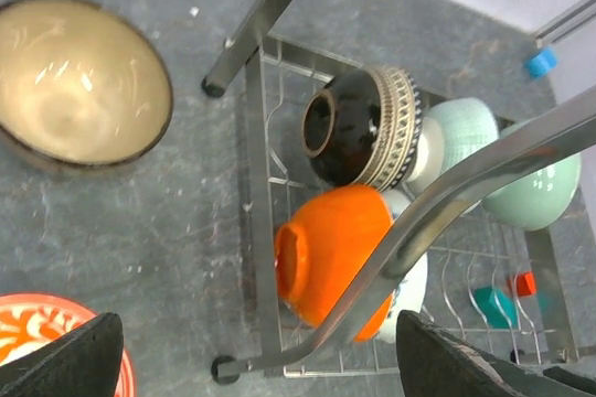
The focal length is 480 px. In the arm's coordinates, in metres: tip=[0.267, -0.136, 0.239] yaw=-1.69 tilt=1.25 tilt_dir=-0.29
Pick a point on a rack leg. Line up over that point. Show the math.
Rack leg: pixel (225, 74)
Where the gripper would land: (110, 380)
Offset right in the image ≈ 0.067 m
Offset up in the image ≈ 0.265 m
Image right, in the arm's axes = (cos(yaw), sin(yaw)) = (cos(-1.69), sin(-1.69)) = (-0.119, -0.993)
Image up, in the arm's axes = (-sin(yaw), cos(yaw)) = (0.993, -0.119)
Move = offset right * image right + offset up * image up = 0.067 * (-0.119, -0.993) + 0.265 * (0.993, -0.119) = (0.255, -0.098) m
Goal = tip + move = (0.267, -0.136) + (0.255, -0.098) = (0.522, -0.234) m
Length of the move = sqrt(0.255^2 + (-0.098)^2) = 0.273 m
Lined up already (within 0.02 m)? 0.273 >= 0.02, so no
